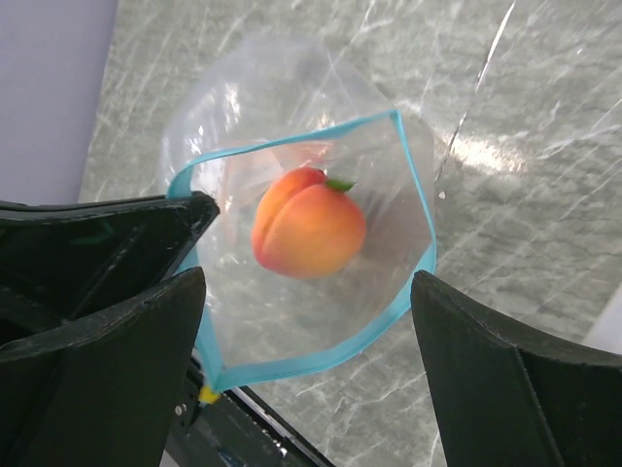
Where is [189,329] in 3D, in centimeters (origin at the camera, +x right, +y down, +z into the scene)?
(-4.5, 3.4, 13.3)

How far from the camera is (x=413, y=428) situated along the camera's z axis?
11.77 inches

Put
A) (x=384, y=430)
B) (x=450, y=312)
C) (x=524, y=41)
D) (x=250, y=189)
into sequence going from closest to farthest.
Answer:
(x=450, y=312) < (x=524, y=41) < (x=384, y=430) < (x=250, y=189)

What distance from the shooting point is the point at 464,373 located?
0.09m

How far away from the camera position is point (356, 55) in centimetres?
32.2

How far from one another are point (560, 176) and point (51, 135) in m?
0.63

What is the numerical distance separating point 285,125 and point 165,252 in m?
0.22

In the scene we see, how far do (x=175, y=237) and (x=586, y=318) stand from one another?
0.25 metres

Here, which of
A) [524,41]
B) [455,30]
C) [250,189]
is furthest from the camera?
[250,189]

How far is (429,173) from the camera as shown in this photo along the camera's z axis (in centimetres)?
28.9

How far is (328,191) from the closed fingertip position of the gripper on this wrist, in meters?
0.11

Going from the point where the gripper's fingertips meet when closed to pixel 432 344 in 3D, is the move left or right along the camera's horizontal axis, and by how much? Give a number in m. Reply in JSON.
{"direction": "right", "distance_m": 0.042}

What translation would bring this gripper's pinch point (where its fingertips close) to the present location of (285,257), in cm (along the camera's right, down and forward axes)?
(-1.6, -0.2, 9.2)

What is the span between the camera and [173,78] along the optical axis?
45.5 centimetres

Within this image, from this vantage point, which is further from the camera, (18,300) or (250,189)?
(250,189)

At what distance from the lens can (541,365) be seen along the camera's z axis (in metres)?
0.06

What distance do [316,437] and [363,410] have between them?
0.202ft

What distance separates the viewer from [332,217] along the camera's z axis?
24.1 centimetres

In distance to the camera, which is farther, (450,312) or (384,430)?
(384,430)

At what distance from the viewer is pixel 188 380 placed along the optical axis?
1.422 feet

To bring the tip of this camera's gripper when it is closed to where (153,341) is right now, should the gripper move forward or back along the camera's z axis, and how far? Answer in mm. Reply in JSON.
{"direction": "back", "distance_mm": 44}

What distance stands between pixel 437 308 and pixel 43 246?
15.3cm

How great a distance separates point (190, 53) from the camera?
1.430 feet

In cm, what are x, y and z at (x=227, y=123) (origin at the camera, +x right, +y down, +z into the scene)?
(-9.6, -11.5, 40.5)

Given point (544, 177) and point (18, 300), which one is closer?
point (18, 300)

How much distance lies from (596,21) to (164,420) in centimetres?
30.8

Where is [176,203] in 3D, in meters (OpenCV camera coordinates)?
(-0.068, -0.013, 0.182)
